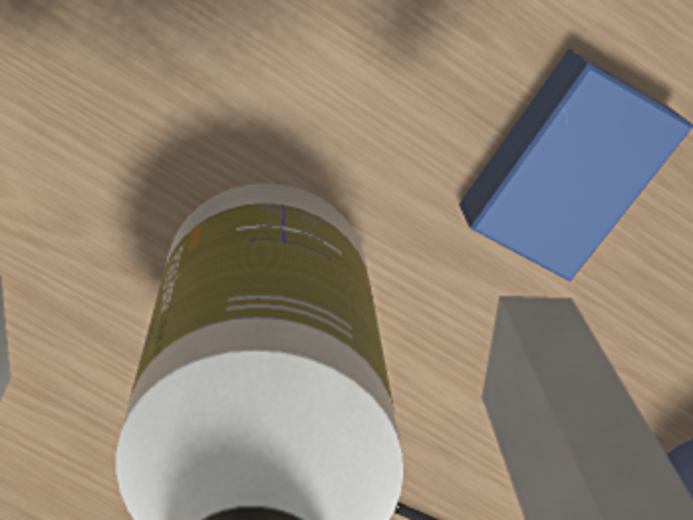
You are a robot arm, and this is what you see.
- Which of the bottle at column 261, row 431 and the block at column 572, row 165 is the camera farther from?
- the block
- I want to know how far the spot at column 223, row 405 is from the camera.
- roughly 0.173 m
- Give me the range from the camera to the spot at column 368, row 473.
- roughly 0.180 m
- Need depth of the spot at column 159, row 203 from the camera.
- roughly 0.259 m
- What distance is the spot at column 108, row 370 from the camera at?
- roughly 0.283 m
